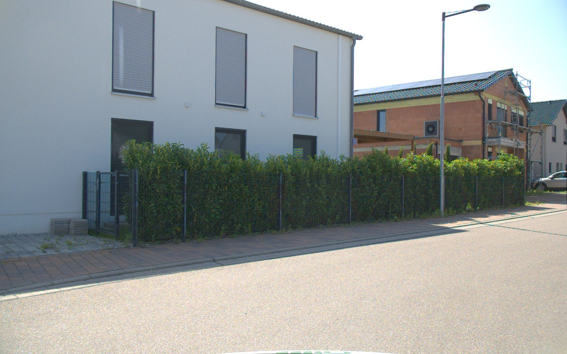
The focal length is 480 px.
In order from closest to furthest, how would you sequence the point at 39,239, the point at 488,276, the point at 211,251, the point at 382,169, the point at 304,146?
the point at 488,276 < the point at 211,251 < the point at 39,239 < the point at 382,169 < the point at 304,146

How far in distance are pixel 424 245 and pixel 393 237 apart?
3.89 feet

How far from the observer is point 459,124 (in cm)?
2873

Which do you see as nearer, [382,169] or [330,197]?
[330,197]

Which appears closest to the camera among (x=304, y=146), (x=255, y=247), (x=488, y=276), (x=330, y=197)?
(x=488, y=276)

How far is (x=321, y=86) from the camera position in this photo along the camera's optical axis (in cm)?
1581

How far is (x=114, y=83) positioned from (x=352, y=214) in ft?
22.7

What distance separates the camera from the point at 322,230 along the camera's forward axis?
37.6 ft

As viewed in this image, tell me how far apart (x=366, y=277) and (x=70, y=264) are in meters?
4.46

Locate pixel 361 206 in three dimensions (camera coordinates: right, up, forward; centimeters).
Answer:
(203, -85, 1325)

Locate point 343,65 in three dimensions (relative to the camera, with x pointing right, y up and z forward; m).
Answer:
(1.90, 3.58, 16.52)

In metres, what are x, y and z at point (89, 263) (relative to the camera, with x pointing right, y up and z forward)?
(-3.01, -1.29, 7.23)

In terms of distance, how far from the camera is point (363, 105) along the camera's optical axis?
3320 centimetres

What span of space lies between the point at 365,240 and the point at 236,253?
323 cm

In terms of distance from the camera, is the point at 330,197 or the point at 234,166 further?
the point at 330,197

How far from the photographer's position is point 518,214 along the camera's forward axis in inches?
656

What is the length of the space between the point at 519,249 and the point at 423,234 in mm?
2299

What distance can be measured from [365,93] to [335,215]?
24.5m

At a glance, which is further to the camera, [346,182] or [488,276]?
[346,182]

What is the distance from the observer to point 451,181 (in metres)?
16.7

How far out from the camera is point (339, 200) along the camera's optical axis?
12622 mm

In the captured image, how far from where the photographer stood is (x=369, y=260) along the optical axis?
26.8 feet

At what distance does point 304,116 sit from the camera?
15.3 meters
